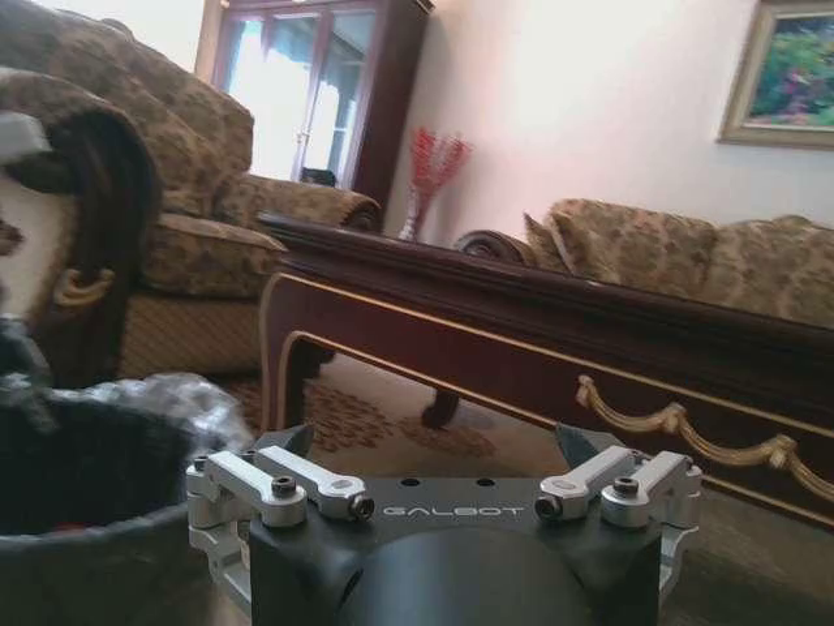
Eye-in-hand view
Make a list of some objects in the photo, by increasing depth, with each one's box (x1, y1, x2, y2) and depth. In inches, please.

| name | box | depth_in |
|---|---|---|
| dark wooden coffee table | [261, 216, 834, 528] | 22.4 |
| patterned rug | [214, 356, 834, 626] | 43.3 |
| beige floral sofa | [0, 0, 382, 385] | 45.7 |
| beige floral sofa | [456, 200, 834, 327] | 78.4 |
| framed painting | [719, 0, 834, 150] | 88.2 |
| vase | [399, 190, 433, 243] | 117.8 |
| wooden glass cabinet | [212, 0, 433, 205] | 124.0 |

